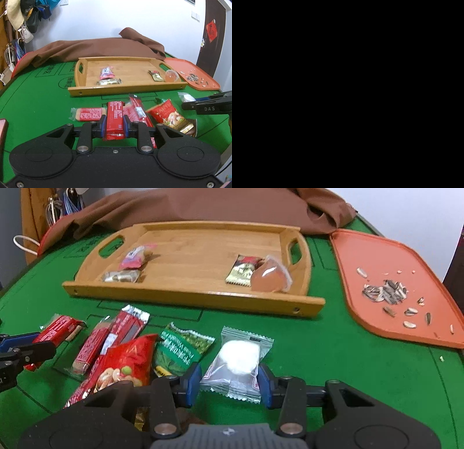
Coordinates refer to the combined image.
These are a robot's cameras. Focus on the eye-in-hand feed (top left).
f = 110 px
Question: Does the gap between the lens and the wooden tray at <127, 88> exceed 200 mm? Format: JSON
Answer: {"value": true}

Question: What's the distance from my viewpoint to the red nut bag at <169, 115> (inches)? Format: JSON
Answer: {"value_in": 7.0}

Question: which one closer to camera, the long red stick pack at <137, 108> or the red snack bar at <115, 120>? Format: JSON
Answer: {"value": "red snack bar"}

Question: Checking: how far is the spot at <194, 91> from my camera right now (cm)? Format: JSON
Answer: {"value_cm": 33.1}

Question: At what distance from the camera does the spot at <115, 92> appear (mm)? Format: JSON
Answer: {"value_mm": 283}

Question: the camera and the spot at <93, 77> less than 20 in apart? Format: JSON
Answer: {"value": true}

